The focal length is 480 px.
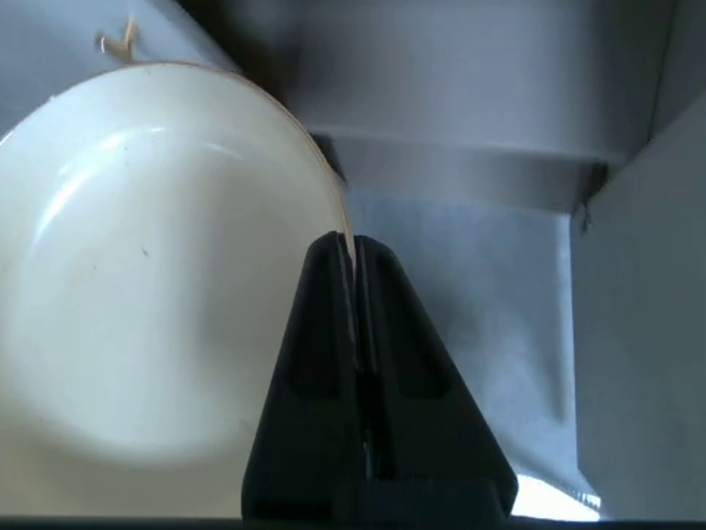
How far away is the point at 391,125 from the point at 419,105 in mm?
37

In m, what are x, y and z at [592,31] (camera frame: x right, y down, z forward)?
(0.241, -0.237, 0.503)

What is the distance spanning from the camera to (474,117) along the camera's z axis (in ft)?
1.723

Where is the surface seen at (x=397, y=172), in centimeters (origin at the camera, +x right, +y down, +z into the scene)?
(7.3, -15.5, 81.4)

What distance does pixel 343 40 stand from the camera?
0.572m

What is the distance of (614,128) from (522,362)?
522mm

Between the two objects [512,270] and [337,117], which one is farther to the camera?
[512,270]

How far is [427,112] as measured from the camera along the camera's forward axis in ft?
1.768

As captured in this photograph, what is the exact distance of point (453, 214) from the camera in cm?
94.3

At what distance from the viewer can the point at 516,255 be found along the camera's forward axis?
91.6cm

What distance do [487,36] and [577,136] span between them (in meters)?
0.148

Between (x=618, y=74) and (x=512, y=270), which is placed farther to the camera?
(x=512, y=270)

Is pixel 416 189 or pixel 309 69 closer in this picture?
pixel 309 69

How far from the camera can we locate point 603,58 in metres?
0.496

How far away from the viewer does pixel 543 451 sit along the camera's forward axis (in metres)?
0.877

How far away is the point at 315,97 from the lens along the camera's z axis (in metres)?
0.575

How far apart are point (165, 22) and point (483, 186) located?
54.1cm

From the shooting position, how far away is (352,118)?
0.560m

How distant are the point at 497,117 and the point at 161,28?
34.1 centimetres

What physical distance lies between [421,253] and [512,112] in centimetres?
46.3

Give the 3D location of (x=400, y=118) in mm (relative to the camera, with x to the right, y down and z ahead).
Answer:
(53, -165, 545)
